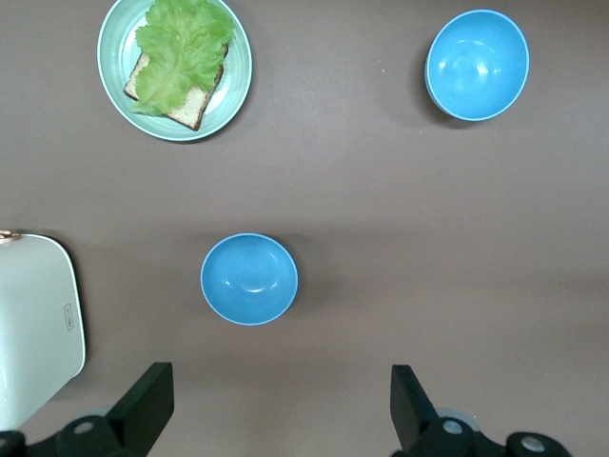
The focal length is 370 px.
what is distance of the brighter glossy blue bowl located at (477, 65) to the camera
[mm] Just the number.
505
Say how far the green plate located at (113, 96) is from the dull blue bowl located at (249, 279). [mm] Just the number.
310
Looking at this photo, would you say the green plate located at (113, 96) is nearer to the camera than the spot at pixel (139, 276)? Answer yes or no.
yes
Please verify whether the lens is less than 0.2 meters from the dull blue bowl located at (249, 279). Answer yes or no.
no
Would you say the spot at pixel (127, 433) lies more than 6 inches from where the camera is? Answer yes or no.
no
